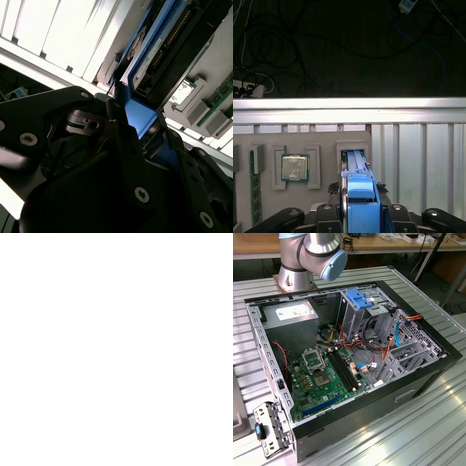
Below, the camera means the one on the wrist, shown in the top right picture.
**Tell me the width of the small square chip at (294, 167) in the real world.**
3.6 centimeters

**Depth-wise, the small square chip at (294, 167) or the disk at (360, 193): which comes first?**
the disk

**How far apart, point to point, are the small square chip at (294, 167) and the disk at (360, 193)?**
15.6 centimeters

